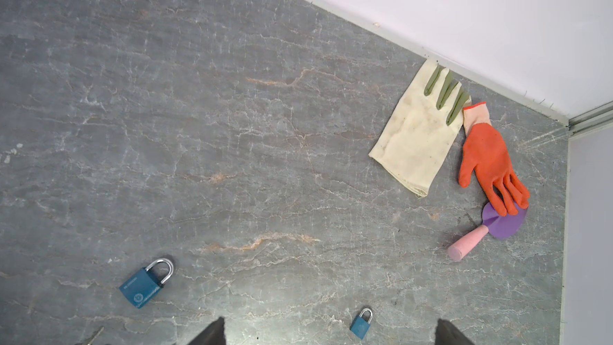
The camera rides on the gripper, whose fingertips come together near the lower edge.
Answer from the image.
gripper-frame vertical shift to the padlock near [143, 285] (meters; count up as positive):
-0.15
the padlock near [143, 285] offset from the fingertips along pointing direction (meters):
0.17
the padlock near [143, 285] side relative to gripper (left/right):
left
